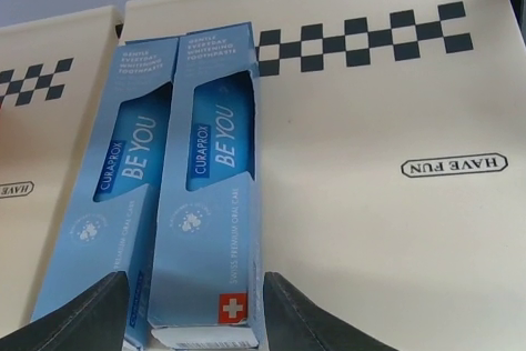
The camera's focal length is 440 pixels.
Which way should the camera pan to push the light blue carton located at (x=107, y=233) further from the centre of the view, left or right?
Right.
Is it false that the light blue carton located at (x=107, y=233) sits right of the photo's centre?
Yes.
